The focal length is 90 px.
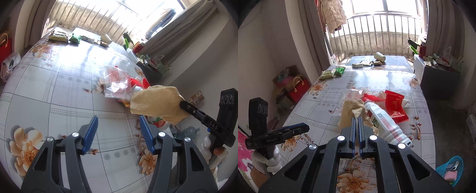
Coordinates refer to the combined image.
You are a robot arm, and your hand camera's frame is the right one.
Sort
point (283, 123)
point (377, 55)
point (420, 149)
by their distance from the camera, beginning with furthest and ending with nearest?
1. point (283, 123)
2. point (377, 55)
3. point (420, 149)

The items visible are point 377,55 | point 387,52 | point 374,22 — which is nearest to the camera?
point 377,55

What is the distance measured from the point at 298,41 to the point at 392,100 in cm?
121.6

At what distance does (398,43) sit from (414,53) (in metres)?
0.824

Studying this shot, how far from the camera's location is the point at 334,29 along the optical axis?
129.1cm

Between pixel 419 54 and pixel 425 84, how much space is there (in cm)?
35.3

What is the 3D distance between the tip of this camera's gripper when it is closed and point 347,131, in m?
0.037

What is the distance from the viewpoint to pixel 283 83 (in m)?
0.910

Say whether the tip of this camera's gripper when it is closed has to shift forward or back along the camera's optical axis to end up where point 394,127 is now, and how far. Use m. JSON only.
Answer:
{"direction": "forward", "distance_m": 0.056}

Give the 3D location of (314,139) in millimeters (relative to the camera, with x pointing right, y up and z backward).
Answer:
(-138, -135, -256)

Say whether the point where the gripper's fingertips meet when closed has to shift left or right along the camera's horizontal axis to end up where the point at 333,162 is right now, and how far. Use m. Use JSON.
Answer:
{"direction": "left", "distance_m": 0.017}

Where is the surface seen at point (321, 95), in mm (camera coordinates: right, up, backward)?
(-169, 15, -418)

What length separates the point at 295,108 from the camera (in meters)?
0.373

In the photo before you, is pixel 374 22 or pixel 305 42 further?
pixel 374 22

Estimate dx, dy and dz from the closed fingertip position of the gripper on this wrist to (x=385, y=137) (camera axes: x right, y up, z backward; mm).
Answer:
(62, -47, -47)

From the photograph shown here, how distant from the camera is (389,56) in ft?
2.503

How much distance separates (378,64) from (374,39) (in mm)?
1538

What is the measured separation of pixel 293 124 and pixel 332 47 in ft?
7.701

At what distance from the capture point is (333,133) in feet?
0.869

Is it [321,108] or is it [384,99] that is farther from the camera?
[321,108]

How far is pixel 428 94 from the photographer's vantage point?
812 millimetres

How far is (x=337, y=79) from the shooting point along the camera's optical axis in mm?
501

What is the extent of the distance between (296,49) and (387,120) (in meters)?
1.200

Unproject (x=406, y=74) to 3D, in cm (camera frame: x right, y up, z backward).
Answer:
(27.3, 13.3, -43.8)

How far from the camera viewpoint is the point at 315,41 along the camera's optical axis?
97.7 centimetres

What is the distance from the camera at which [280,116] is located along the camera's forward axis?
3.279ft

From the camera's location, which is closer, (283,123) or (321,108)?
(321,108)
